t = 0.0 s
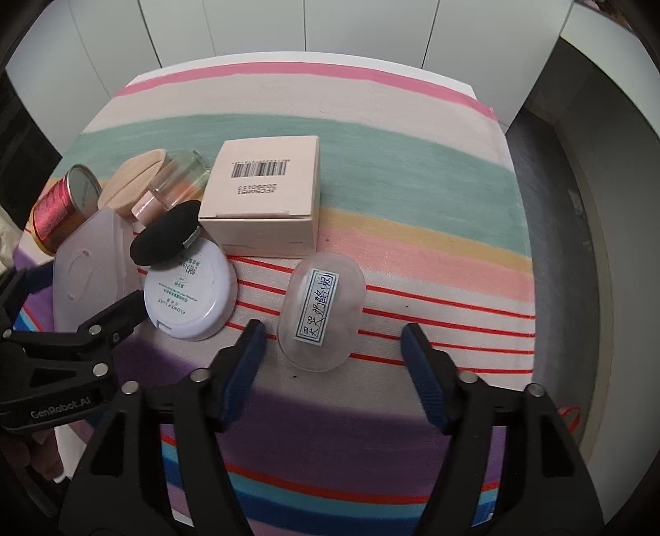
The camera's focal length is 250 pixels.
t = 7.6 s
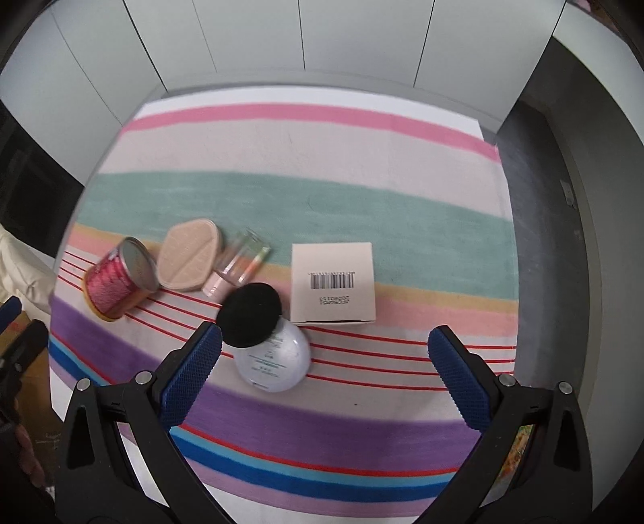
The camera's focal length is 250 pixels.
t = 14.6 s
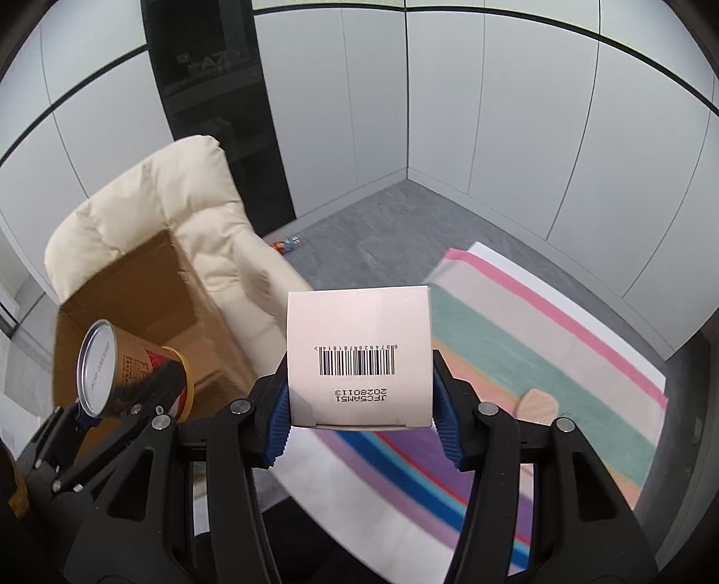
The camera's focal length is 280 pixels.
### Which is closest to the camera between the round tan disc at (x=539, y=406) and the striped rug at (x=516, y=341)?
The round tan disc is nearer the lens.

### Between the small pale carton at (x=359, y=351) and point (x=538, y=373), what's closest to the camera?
The small pale carton at (x=359, y=351) is nearer the lens.

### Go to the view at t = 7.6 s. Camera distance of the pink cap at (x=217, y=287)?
About 170 mm.

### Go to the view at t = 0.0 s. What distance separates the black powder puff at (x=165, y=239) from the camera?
Around 110 mm.

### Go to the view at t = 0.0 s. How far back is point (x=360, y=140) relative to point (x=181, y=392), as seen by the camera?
My estimate is 116 mm.

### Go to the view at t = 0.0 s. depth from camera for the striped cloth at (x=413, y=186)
Estimated at 163 mm.

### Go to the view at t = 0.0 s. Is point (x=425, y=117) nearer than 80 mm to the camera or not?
no

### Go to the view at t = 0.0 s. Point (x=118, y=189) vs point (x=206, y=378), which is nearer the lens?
Point (x=206, y=378) is closer to the camera.

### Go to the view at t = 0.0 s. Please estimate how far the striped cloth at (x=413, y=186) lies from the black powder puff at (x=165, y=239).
About 155 mm apart.

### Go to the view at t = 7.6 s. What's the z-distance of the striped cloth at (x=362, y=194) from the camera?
216 mm, roughly.

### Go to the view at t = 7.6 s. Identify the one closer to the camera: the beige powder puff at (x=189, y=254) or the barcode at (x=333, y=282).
That would be the barcode.

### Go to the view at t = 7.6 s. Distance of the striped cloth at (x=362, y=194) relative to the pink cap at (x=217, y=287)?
Approximately 145 mm.

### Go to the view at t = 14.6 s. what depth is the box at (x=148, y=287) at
Estimated at 381 mm.

